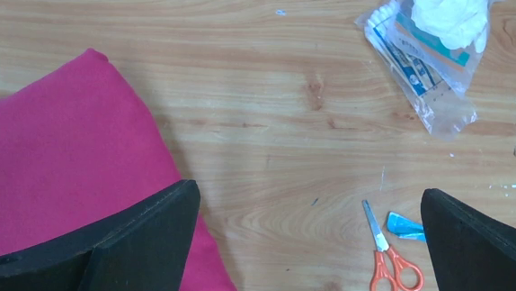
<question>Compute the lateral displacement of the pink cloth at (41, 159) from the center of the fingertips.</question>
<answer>left 18.0 centimetres</answer>
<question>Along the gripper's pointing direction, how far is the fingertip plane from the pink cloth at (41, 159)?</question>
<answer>7.2 centimetres</answer>
